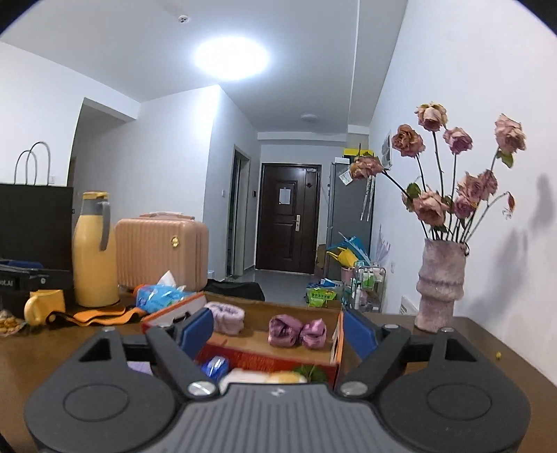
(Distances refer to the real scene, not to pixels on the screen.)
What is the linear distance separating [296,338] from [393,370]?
1.532 ft

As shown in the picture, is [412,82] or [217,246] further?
[217,246]

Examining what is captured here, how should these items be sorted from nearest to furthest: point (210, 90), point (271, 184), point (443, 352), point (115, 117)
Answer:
point (443, 352), point (210, 90), point (115, 117), point (271, 184)

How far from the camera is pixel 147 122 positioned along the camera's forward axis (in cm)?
299.1

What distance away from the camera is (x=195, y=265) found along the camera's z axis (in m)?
0.74

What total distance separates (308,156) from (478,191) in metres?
4.74

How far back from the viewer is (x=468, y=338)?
0.51 metres

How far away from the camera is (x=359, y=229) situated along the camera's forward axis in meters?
3.10

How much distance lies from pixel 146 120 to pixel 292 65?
2163 mm

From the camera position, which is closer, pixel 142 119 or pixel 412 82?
pixel 412 82

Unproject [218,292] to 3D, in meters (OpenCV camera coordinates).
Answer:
(-0.341, 0.228, 1.400)

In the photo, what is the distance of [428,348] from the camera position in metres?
0.08

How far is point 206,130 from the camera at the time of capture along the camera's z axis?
9.351ft

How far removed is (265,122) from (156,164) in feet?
6.96

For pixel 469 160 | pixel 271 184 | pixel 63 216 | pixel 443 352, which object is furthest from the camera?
pixel 271 184

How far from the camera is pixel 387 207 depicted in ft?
7.23

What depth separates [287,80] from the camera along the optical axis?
267.9 centimetres

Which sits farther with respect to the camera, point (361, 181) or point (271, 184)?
point (271, 184)

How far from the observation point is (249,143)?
14.143ft

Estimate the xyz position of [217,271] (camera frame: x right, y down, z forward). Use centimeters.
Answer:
(-88.5, 27.5, 359.1)

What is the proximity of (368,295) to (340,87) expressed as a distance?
98.27 inches

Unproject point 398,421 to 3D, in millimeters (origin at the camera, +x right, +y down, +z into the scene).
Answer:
(24, 35, 40)

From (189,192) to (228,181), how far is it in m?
0.82
